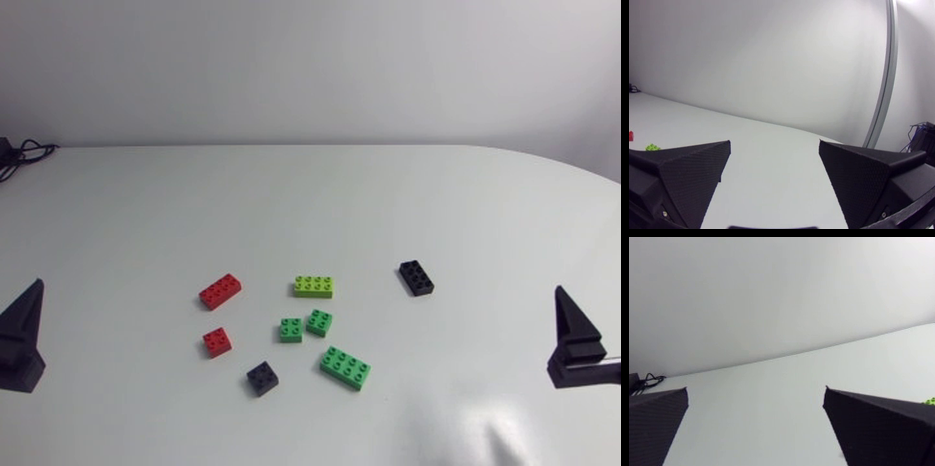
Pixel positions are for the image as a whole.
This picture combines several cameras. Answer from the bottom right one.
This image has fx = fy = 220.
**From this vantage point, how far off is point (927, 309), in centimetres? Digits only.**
88.0

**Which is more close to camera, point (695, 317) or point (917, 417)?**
point (917, 417)

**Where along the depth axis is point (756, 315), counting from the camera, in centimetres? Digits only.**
77.4

